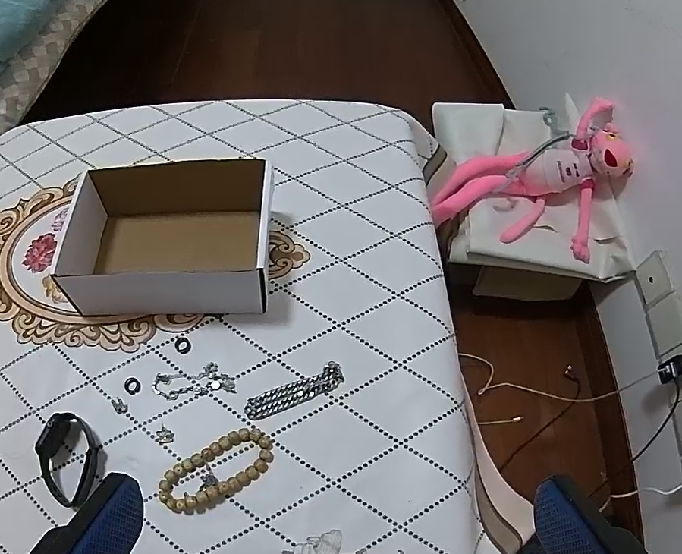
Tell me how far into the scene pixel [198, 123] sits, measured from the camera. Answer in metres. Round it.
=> 0.54 metres
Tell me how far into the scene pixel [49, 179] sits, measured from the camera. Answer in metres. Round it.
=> 0.48 metres
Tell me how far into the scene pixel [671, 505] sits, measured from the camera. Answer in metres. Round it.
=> 0.59 metres
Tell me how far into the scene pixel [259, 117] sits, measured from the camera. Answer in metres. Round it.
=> 0.55 metres
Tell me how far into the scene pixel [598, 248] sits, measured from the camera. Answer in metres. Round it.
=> 0.81 metres
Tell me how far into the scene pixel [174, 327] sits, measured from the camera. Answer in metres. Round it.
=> 0.39 metres
